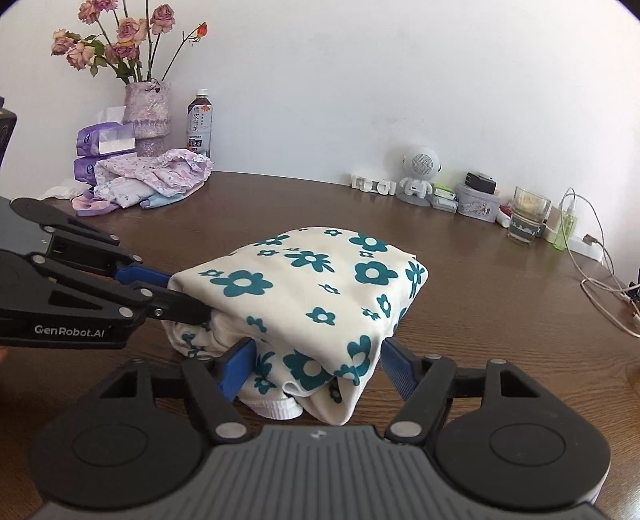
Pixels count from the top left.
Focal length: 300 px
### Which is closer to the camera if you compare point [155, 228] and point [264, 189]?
Point [155, 228]

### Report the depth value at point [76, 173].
49.1 centimetres

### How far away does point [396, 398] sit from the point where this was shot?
17.6 centimetres

